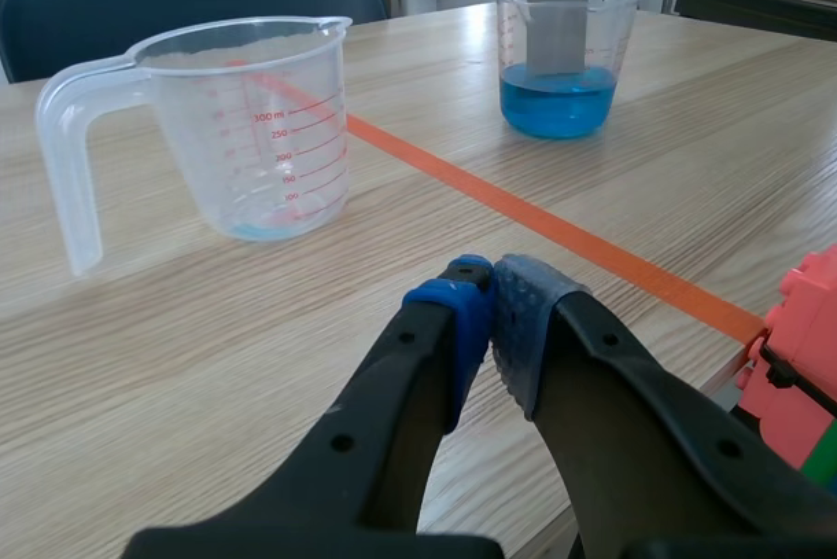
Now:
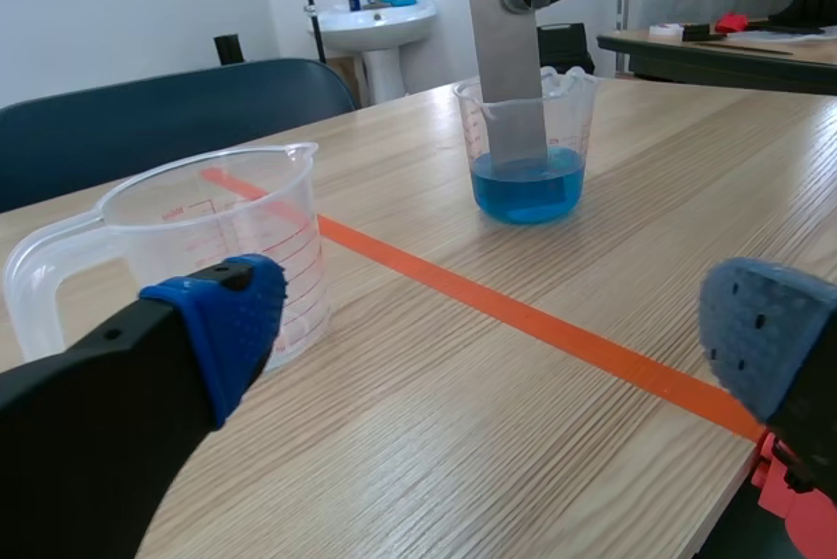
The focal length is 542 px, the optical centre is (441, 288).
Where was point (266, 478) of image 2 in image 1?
[276, 329]
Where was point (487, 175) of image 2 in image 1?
[518, 82]
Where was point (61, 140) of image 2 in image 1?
[85, 16]
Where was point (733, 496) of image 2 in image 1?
[716, 387]
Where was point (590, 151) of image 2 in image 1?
[622, 78]
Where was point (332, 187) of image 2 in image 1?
[358, 88]
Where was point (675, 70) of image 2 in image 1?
[723, 13]
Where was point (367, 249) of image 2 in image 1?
[388, 146]
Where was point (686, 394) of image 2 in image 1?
[685, 298]
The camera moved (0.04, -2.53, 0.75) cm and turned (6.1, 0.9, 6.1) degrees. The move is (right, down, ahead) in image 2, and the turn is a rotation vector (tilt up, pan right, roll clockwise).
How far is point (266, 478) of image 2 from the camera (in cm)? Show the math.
In image 1: (276, 329)
Lens distortion: small
With the camera's turn undone = (276, 329) rotated by (-6.1, -0.9, -6.1) degrees = (273, 406)
Shift in y = 406 - 478 = -72 px
Pixels from centre = 406 - 288 = 118 px
Depth = (focal length · move down - pixels from centre · move ahead) / shift = (542 · (-2.53) - 118 · 0.75) / (-72) = (-1371.26 - 88.5) / (-72) = -1459.76 / (-72) = 20.3 cm
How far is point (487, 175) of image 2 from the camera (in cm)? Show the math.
In image 1: (518, 82)
Lens distortion: small
With the camera's turn undone = (518, 82) rotated by (-6.1, -0.9, -6.1) degrees = (488, 140)
Shift in y = 140 - 175 = -35 px
Pixels from centre = 140 - 288 = -148 px
Depth = (focal length · move down - pixels from centre · move ahead) / shift = (542 · (-2.53) - (-148) · 0.75) / (-35) = (-1371.26 - (-111)) / (-35) = -1260.26 / (-35) = 36.0 cm
